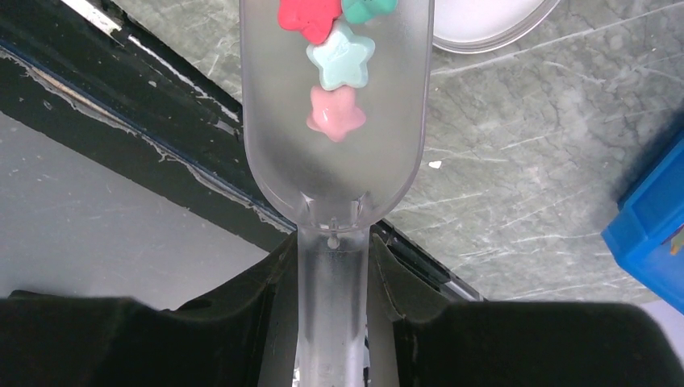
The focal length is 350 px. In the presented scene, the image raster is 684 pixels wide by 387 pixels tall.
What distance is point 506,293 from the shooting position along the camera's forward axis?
45.5 centimetres

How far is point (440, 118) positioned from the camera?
0.247 m

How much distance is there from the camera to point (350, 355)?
0.402 feet

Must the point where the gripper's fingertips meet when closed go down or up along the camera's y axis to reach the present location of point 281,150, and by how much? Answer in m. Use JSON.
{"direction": "up", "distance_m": 0.032}

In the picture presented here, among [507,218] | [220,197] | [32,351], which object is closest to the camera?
[32,351]

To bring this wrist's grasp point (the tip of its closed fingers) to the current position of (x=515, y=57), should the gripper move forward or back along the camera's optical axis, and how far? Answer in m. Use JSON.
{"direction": "forward", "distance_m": 0.063}

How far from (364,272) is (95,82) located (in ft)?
0.721

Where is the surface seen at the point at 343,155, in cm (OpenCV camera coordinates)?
(-0.2, -1.2, 11.1)

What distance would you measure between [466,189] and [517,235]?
3.97 inches

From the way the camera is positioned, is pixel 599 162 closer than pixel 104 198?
Yes

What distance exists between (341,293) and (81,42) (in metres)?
0.215

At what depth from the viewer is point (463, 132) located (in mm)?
256

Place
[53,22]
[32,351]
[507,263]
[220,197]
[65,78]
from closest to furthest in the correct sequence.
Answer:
[32,351] < [53,22] < [65,78] < [220,197] < [507,263]

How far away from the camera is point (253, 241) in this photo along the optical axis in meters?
0.352

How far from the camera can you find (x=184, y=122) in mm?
248

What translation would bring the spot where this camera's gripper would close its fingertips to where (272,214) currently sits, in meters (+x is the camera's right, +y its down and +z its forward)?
(-0.064, 0.002, 0.171)

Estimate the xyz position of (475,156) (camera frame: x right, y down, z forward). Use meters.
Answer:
(0.100, -0.028, 0.274)

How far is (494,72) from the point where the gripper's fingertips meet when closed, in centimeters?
15.3

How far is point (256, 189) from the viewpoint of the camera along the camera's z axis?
0.990 feet

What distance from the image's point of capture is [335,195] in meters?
0.114

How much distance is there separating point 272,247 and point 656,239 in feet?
1.069

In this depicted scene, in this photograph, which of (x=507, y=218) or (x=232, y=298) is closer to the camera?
(x=232, y=298)

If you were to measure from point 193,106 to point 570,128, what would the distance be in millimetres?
268

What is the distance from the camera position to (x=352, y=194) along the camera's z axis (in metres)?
0.115

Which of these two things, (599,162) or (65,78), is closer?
(65,78)

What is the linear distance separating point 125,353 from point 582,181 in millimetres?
343

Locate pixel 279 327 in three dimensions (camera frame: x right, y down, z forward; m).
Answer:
(-0.017, 0.034, 0.088)
